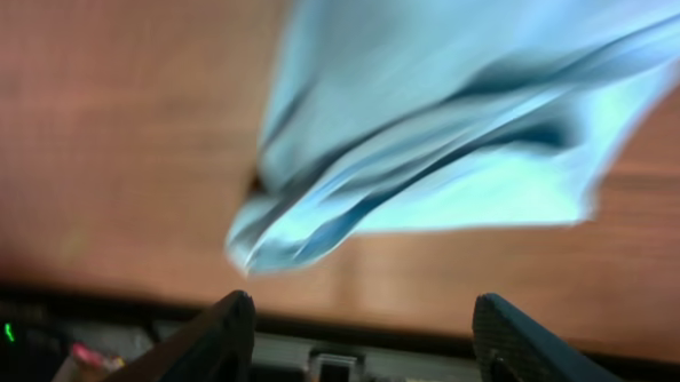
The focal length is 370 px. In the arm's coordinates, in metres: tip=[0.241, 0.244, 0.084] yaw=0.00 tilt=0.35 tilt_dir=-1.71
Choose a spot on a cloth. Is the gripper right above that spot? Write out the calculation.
Cloth: at (472, 81)
Going straight down, the gripper lands at: (375, 108)
Offset right in the picture ≈ 0.039 m
Offset up in the picture ≈ 0.014 m
Picture right, in the arm's axes = (cos(yaw), sin(yaw)) = (cos(0.00), sin(0.00)) = (1.000, 0.000)
Picture up, in the arm's axes = (-sin(yaw), cos(yaw)) = (0.000, 1.000)
Move = offset right × picture right + offset up × picture up = 0.039 × (1.000, 0.000) + 0.014 × (0.000, 1.000) = (0.039, 0.014) m
Goal = tip + move = (0.241, 0.244) + (0.039, 0.014) = (0.280, 0.258) m
Distance to move = √(0.039² + 0.014²) = 0.041 m
Lined up (within 0.02 m)? 0.041 ≥ 0.02, so no
